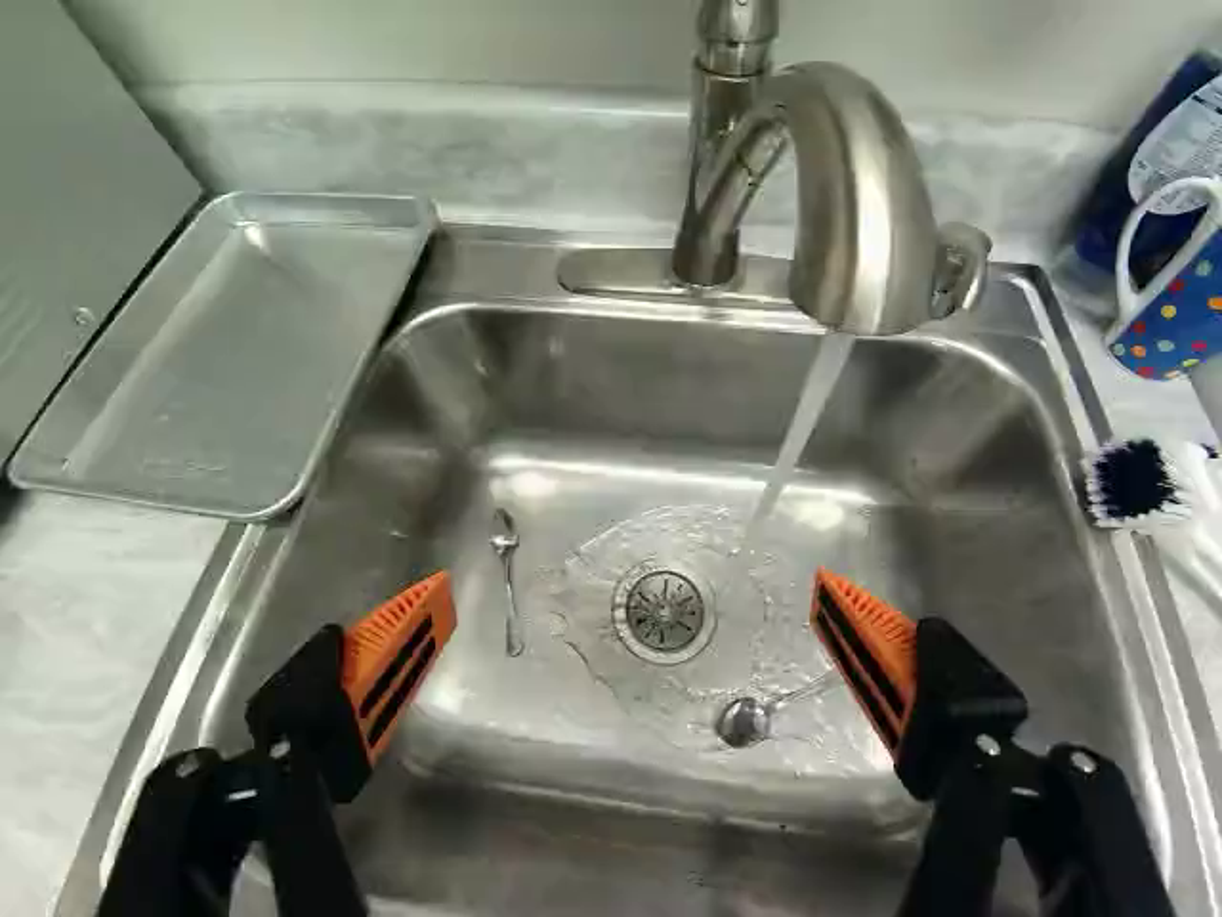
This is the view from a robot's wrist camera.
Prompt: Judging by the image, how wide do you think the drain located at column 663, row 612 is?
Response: 10.7 centimeters.

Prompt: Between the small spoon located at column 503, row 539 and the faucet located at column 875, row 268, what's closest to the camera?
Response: The faucet.

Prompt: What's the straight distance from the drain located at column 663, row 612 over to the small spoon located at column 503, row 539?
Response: 19.9 centimeters.

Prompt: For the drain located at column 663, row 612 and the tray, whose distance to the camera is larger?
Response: The drain.

